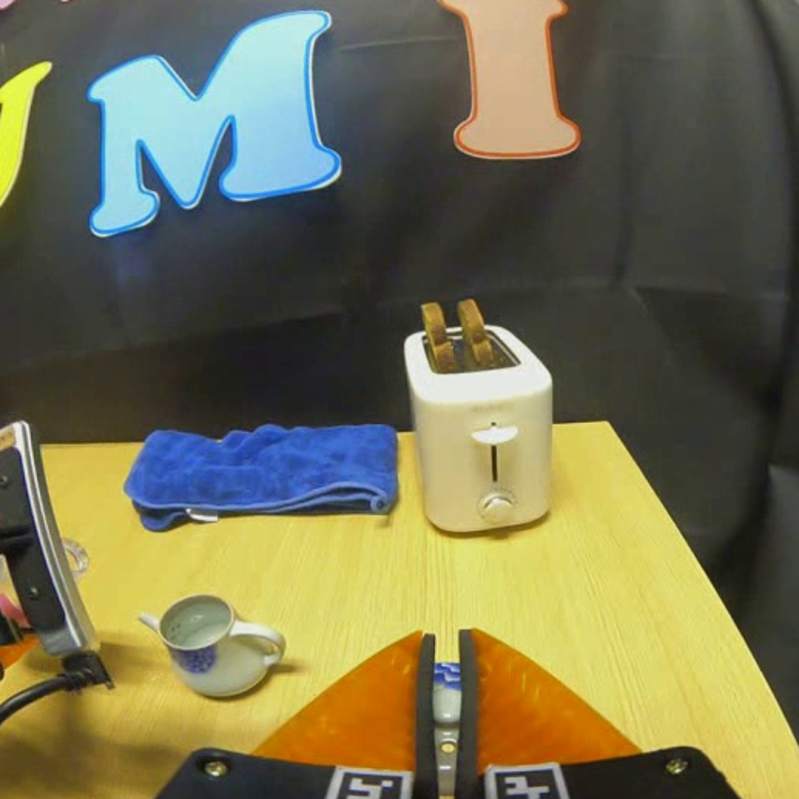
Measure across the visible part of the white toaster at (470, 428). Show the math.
Real size ≈ 11.6 cm
Edges: (416, 435), (550, 418)
Size in pixels = sqrt((550 - 416)^2 + (435 - 418)^2) = 135 px
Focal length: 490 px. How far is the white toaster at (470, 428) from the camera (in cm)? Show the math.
Depth = focal length * real size / size in pixels = 490 * 11.6 / 135 = 42.1 cm
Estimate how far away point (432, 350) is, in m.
0.486
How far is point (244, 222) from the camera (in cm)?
52.2
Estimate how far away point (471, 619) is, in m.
0.354
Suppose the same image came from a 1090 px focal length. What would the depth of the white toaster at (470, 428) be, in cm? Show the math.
Depth = focal length * real size / size in pixels = 1090 * 11.6 / 135 = 93.7 cm
